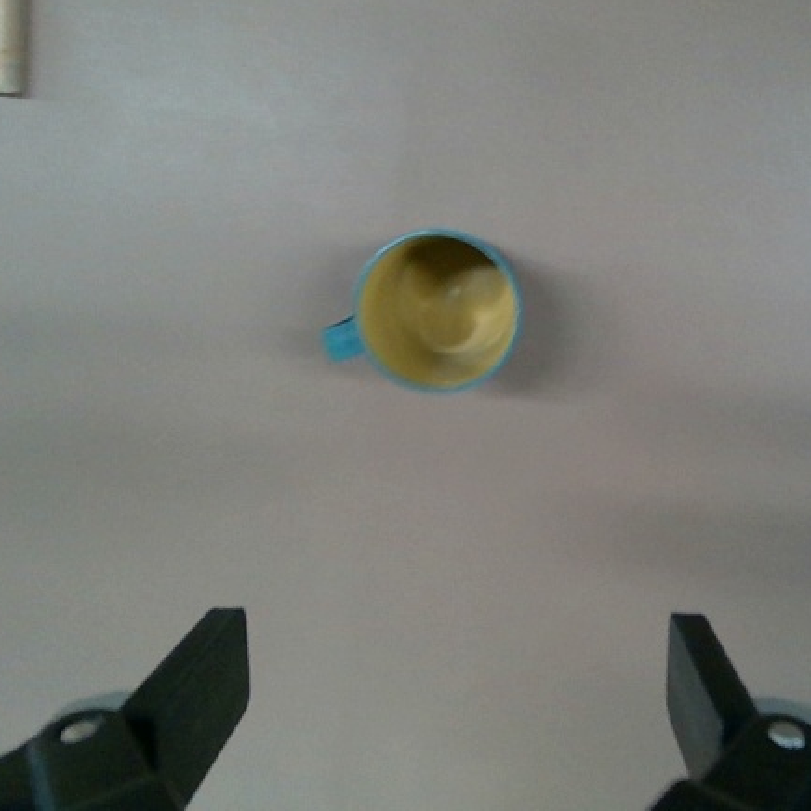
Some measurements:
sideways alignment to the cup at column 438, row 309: 33 millimetres left.
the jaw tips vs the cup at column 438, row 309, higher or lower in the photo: Lower.
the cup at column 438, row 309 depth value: 451 millimetres.
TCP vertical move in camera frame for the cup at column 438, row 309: Up.
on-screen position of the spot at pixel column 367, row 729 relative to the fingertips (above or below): Below.
